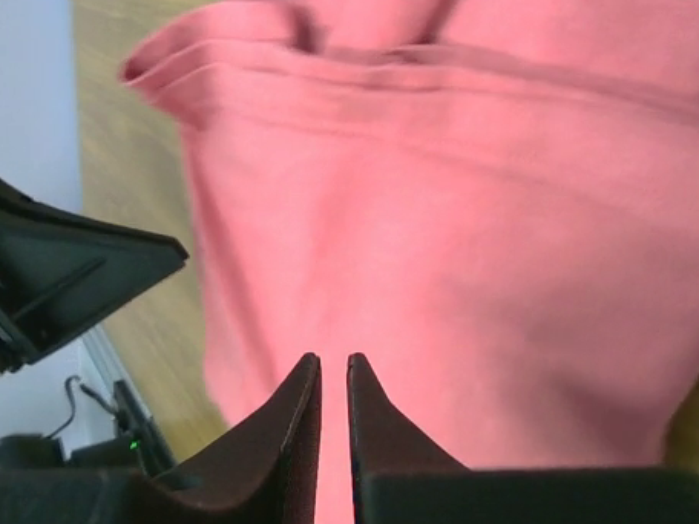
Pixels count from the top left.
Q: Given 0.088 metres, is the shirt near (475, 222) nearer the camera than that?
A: no
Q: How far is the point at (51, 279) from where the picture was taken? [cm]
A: ~28 centimetres
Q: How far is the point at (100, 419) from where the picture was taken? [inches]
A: ~29 inches
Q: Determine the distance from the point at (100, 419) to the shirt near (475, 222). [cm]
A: ~68 centimetres
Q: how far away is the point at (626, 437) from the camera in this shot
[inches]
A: ~6 inches
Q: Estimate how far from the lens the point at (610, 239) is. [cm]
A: ~14 centimetres
